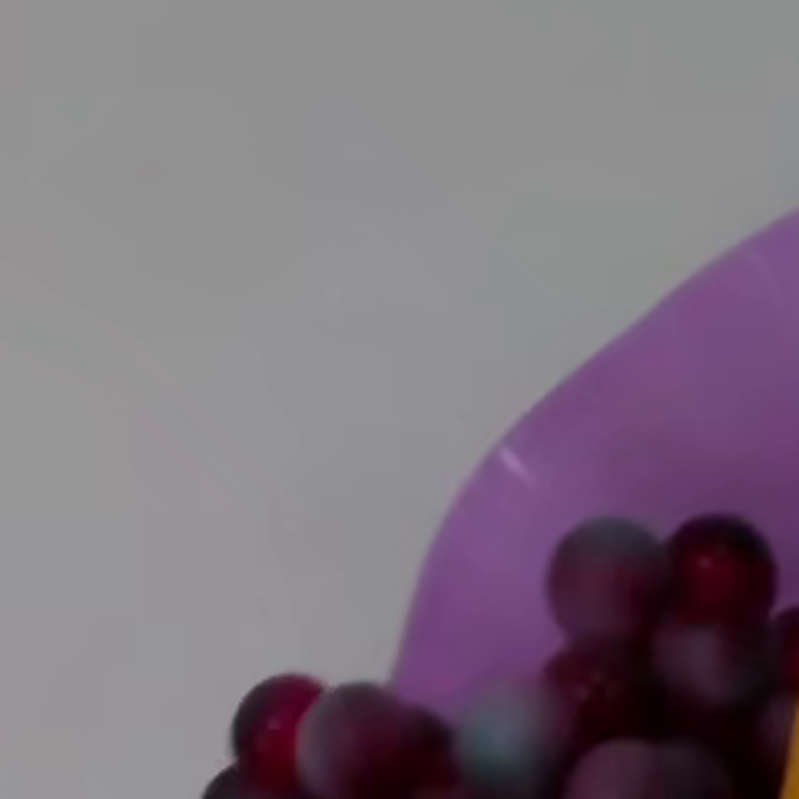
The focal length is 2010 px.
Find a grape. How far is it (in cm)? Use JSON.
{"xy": [605, 581], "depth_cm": 29.2}
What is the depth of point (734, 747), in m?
0.277
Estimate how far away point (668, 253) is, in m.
0.396
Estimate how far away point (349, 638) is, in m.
0.381
